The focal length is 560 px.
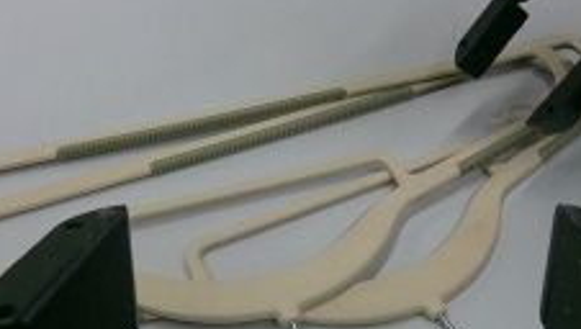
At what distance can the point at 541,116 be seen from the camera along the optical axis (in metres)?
0.251

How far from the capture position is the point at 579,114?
24.9 centimetres

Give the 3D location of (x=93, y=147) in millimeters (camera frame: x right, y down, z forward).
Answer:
(-94, -8, 268)

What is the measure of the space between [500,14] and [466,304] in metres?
0.143

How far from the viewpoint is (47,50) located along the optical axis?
33.6 centimetres

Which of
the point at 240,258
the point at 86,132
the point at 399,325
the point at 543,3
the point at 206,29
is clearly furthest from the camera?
the point at 543,3

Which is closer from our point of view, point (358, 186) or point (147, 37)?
point (358, 186)

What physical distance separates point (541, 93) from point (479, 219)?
117mm

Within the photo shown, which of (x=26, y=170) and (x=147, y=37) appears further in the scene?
(x=147, y=37)

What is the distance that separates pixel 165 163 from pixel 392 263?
114 millimetres

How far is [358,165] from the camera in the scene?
0.266 meters

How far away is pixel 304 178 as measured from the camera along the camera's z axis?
25.9 centimetres

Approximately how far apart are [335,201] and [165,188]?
0.077 meters

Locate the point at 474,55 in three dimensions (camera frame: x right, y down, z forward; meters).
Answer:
(0.091, -0.054, 0.279)

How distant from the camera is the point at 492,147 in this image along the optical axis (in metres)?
0.269

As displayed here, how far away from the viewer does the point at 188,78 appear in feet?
1.046

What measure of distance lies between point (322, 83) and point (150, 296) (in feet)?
0.539

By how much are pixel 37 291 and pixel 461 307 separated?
178 mm

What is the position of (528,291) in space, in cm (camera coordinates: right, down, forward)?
(9.6, 5.1, 22.0)

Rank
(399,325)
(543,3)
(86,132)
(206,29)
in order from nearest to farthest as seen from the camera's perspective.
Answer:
(399,325) < (86,132) < (206,29) < (543,3)

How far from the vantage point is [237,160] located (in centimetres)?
27.0

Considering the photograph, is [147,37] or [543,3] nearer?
[147,37]

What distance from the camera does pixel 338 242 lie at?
0.746ft
